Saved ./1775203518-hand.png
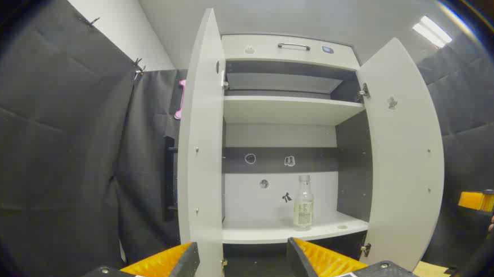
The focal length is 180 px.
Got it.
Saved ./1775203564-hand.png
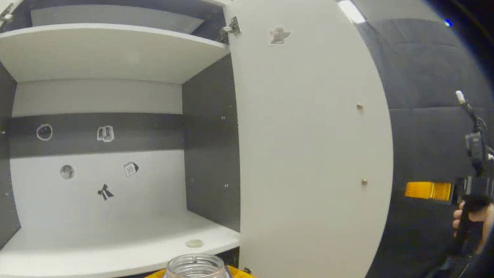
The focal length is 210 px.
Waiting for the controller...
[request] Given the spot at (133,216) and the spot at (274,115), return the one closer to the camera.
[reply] spot at (274,115)
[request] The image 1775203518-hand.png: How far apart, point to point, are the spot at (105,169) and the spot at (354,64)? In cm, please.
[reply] 95.8
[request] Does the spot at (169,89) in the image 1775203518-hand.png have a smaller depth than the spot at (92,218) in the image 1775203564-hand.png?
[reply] Nope.
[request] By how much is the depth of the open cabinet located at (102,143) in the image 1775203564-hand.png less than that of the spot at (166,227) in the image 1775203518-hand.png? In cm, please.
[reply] 9.2
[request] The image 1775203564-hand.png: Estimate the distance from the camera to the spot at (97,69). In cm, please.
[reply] 41.3
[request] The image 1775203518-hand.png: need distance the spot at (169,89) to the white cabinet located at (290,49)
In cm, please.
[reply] 54.3
